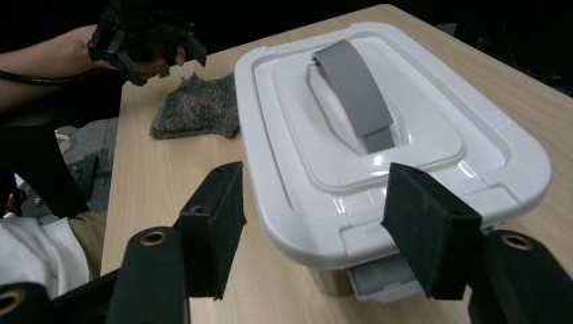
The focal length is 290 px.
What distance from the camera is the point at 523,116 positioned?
0.367 m

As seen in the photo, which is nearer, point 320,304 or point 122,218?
point 320,304

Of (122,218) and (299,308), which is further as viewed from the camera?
(122,218)

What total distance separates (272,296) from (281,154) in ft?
0.464

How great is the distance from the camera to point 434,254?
74 mm

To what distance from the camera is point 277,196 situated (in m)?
0.170

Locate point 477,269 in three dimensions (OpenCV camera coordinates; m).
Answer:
(0.045, 0.025, 0.069)

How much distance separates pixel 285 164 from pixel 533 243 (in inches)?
5.55

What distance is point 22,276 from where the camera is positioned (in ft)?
1.150

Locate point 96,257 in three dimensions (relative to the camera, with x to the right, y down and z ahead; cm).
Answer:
(-27.1, 13.6, 41.7)

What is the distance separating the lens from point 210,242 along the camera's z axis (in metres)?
0.070

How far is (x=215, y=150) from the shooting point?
0.410 meters

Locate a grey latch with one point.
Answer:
(377, 280)

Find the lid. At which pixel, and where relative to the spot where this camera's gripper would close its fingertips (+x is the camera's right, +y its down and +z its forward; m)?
(377, 135), offset (0.048, -0.023, 0.070)

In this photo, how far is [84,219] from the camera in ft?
1.495

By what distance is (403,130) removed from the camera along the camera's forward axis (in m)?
0.195

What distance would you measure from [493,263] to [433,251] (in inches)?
0.56

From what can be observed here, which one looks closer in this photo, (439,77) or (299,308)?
(439,77)

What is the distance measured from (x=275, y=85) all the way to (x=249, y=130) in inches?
2.58
